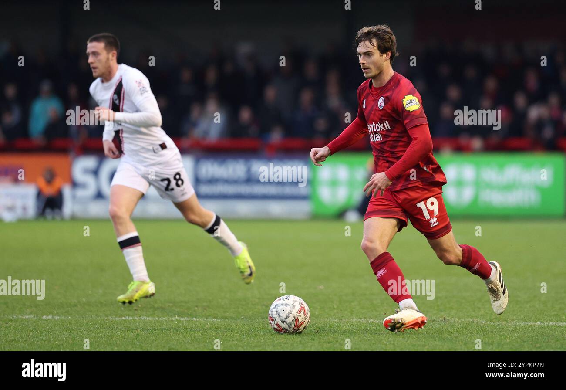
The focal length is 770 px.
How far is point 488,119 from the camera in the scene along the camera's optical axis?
1819cm

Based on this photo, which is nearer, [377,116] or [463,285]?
[377,116]

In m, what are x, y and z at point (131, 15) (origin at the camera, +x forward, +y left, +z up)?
(24.27, 4.76, 5.62)

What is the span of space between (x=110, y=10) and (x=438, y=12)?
10.2m

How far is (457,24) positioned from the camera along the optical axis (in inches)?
942

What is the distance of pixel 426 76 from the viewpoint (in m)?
19.8

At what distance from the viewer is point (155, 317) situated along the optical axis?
20.1 feet

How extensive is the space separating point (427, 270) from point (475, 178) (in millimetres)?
7110

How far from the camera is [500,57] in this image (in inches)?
824

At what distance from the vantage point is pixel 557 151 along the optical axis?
54.6 feet

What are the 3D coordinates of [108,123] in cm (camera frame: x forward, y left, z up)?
(709, 160, 66)

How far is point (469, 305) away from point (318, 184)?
9475mm

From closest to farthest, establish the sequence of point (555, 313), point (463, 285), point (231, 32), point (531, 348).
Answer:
1. point (531, 348)
2. point (555, 313)
3. point (463, 285)
4. point (231, 32)

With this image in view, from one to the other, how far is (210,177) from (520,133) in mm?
7171

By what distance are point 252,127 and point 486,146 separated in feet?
17.6

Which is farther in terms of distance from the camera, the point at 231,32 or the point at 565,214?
the point at 231,32

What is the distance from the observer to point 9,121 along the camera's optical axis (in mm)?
18891

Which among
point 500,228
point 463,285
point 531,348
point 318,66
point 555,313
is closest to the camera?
point 531,348

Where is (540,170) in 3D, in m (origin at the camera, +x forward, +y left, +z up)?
(15.65, -5.22, 0.49)

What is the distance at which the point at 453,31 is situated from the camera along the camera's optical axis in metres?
23.9

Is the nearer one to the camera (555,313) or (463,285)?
(555,313)

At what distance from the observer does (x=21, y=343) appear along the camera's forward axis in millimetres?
5074
